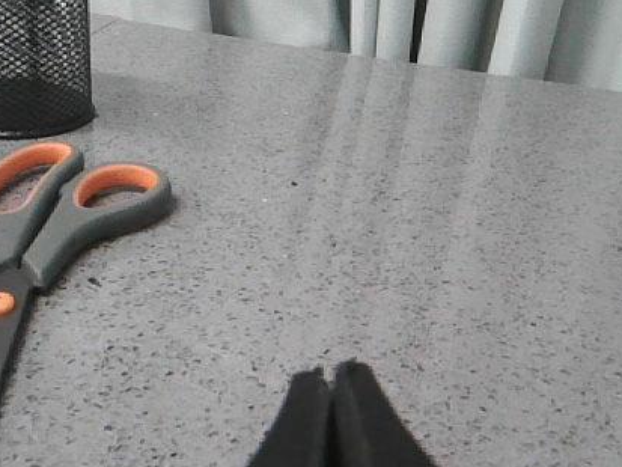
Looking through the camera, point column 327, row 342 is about 0.251 m away.
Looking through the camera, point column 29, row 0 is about 0.348 m away.
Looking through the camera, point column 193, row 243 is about 0.300 m away.
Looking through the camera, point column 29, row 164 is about 0.333 m away.
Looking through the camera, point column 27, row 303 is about 0.249 m away.
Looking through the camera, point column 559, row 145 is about 0.445 m away.
